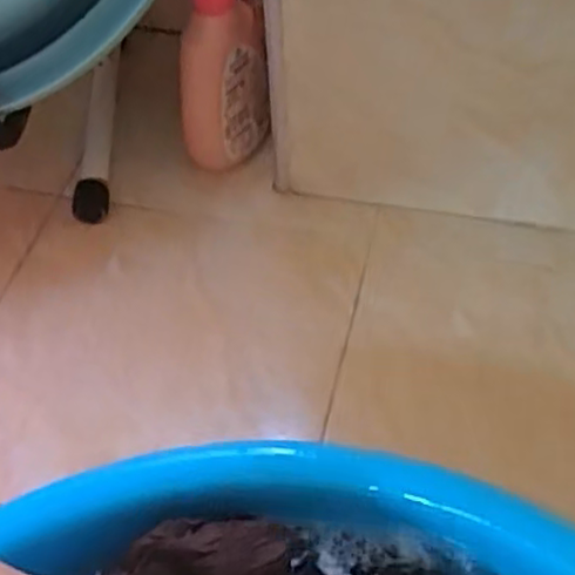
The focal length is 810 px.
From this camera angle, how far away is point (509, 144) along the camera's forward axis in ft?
2.180

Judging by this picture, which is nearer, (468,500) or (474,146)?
(468,500)

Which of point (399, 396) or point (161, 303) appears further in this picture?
point (161, 303)

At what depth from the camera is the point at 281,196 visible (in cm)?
76.2

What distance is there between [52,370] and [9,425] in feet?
0.176

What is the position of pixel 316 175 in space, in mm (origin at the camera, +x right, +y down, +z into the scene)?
(26, -103, 744)

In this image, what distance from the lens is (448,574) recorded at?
38.4 centimetres

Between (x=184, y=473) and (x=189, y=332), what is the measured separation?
27.5 centimetres

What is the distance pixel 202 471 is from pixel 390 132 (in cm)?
38.8

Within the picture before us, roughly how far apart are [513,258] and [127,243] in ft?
1.103

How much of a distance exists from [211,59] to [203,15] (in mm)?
39

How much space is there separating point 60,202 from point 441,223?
1.154 feet

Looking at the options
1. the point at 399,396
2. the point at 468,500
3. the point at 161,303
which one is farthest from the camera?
the point at 161,303

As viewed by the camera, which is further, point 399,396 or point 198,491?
point 399,396

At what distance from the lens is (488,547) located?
379mm

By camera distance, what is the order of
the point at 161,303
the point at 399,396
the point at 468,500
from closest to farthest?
1. the point at 468,500
2. the point at 399,396
3. the point at 161,303

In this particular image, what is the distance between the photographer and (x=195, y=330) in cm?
66.8

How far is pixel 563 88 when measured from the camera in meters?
0.613

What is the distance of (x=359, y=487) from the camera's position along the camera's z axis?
39.2 centimetres

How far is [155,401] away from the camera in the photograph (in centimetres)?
62.3

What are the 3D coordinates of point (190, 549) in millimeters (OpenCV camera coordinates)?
(-43, 115, 359)

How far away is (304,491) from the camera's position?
0.396 meters

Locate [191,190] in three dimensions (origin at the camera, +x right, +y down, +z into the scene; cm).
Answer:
(-9.0, -9.1, 76.4)
